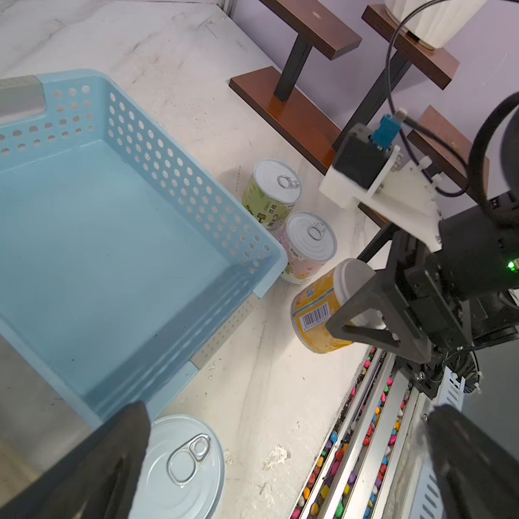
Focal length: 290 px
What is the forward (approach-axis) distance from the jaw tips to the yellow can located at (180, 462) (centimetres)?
6.2cm.
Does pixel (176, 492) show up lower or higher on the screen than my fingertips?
Lower.
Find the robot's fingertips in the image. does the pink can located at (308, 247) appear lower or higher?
Higher.
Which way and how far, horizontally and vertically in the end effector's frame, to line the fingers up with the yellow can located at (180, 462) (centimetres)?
8.0cm to the left, 13.1cm down.
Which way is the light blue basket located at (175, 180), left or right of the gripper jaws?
Left.
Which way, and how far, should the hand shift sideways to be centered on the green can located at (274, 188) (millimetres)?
23mm to the left.
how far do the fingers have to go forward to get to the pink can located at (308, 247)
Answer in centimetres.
27.4cm.
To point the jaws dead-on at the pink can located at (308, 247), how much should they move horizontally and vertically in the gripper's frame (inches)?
0.8in to the right, 2.8in down.
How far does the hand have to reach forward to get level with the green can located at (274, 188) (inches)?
13.0in.
